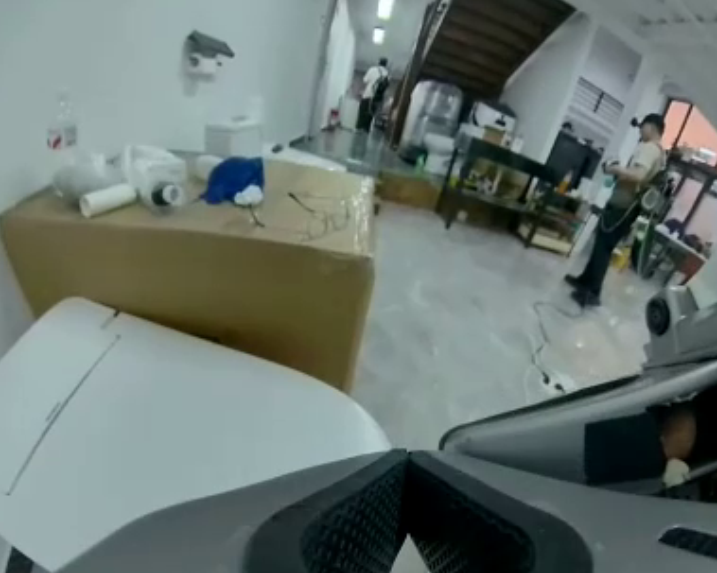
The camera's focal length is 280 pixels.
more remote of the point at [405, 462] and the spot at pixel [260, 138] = spot at pixel [260, 138]
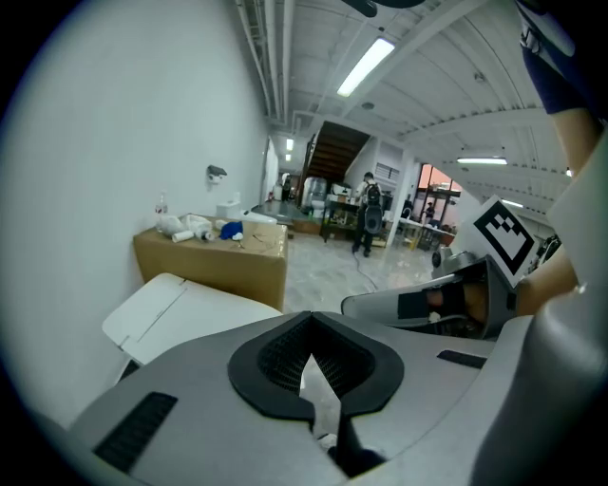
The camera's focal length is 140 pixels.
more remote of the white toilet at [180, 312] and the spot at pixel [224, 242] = spot at pixel [224, 242]
